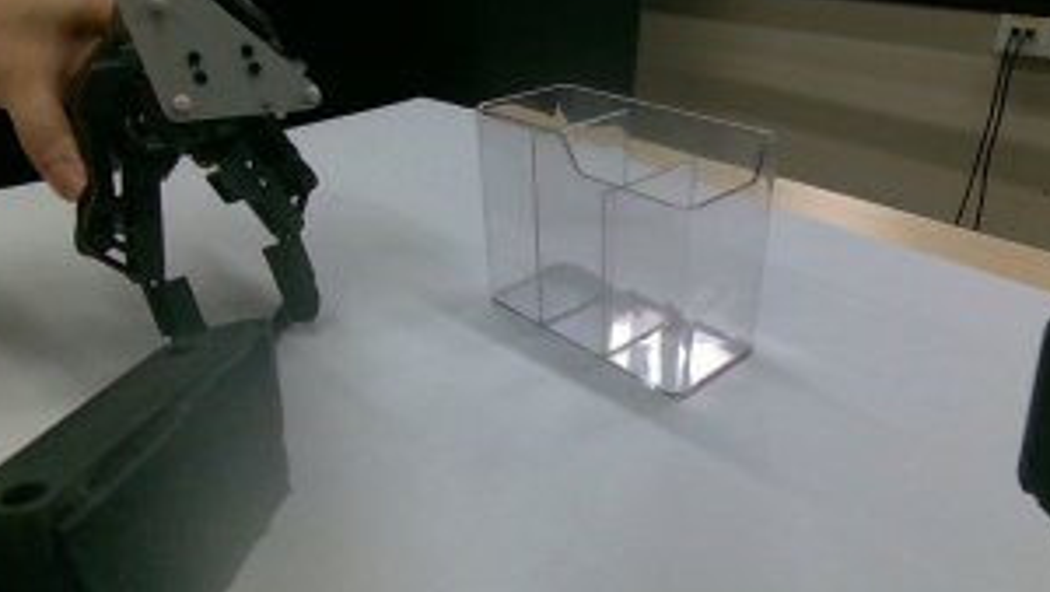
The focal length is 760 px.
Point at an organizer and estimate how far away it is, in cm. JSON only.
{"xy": [614, 148], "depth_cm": 35.7}
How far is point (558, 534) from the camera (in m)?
0.249
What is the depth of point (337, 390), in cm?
32.2
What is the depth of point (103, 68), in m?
0.292
